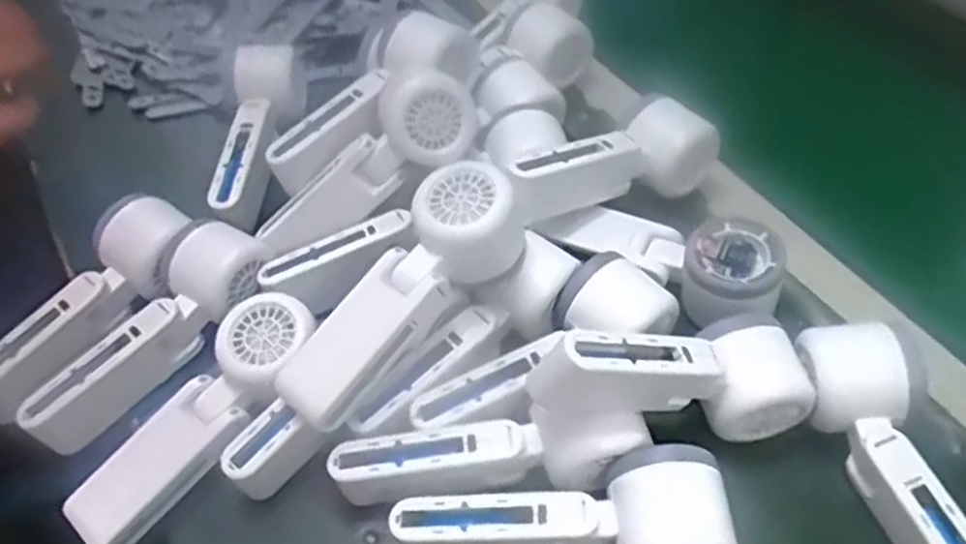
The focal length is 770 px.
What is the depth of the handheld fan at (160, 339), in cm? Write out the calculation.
Edges: (246, 233), (46, 445)
Physical span ≈ 17.4 cm
Apparent span = sqrt((246 - 46)^2 + (445 - 233)^2) = 291 px
Distance from the camera = focal length * physical span / apparent span = 770 * 17.4 / 291 = 46.0 cm
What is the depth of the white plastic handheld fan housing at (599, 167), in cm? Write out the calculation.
Edges: (521, 214), (717, 130)
Physical span ≈ 13.8 cm
Apparent span = sqrt((717 - 521)^2 + (214 - 130)^2) = 213 px
Distance from the camera = focal length * physical span / apparent span = 770 * 13.8 / 213 = 49.9 cm
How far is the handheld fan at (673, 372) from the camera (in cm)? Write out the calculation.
Edges: (530, 396), (808, 372)
Physical span ≈ 14.6 cm
Apparent span = sqrt((808 - 530)^2 + (396 - 372)^2) = 279 px
Distance from the camera = focal length * physical span / apparent span = 770 * 14.6 / 279 = 40.3 cm
